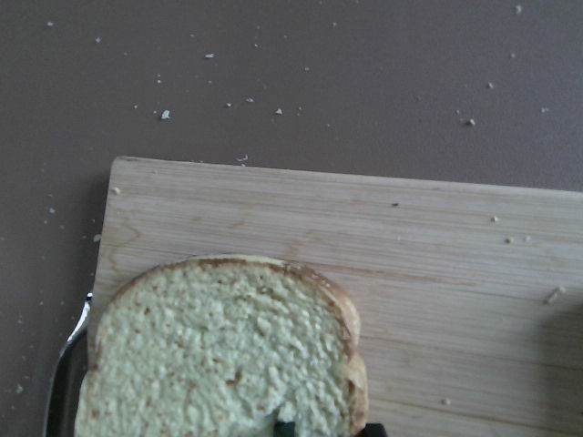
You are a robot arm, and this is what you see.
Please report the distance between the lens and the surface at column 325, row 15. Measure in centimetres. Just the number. 20.2
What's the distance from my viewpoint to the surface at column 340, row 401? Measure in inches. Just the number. 5.7
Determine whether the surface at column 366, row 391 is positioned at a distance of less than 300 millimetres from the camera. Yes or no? yes
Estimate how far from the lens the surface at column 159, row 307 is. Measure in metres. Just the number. 0.162
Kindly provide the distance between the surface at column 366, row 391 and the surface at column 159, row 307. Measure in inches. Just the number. 3.3
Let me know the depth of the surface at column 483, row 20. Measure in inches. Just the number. 7.4
